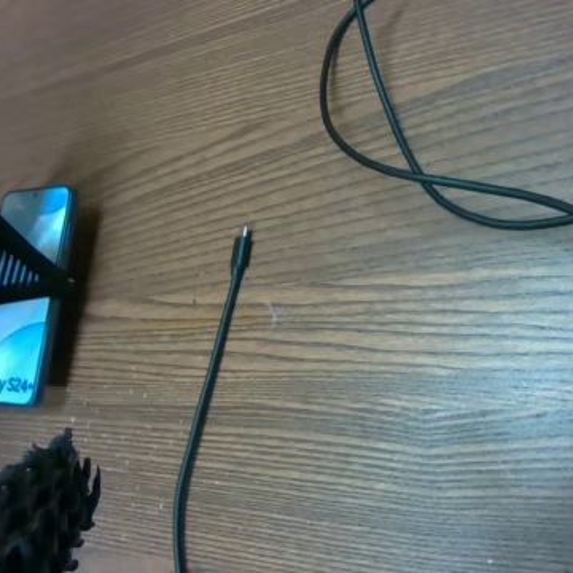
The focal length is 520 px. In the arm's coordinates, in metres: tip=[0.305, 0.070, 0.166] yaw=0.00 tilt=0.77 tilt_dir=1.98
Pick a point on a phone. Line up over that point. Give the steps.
Phone: at (16, 325)
Where the gripper would land: (482, 441)
Gap right in the picture ≈ -0.309 m
Gap up in the picture ≈ 0.072 m
Picture right, in the arm's axes = (cos(yaw), sin(yaw)) = (cos(0.00), sin(0.00)) = (1.000, 0.000)
Picture up, in the arm's axes = (-sin(yaw), cos(yaw)) = (0.000, 1.000)
Move = gap right × picture right + gap up × picture up = -0.309 × (1.000, 0.000) + 0.072 × (0.000, 1.000) = (-0.309, 0.072) m
New position = tip + move = (0.305, 0.070) + (-0.309, 0.072) = (-0.004, 0.142) m
Length of the move = √((-0.309)² + 0.072²) = 0.317 m
Lined up before the move (within 0.02 m)? 0.317 ≥ 0.02, so no
